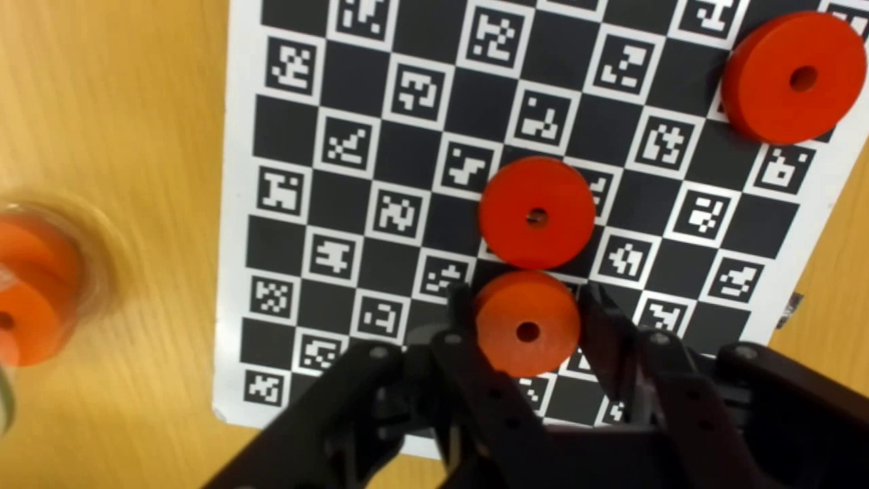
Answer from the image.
Judging by the image, how wide do you think the reddish-orange disc at (538, 202) is?
-> 3.6cm.
What's the range from the camera to the orange disc at (526, 308)?
A: 24.5cm
B: 57.6cm
C: 16.0cm
D: 37.6cm
-> C: 16.0cm
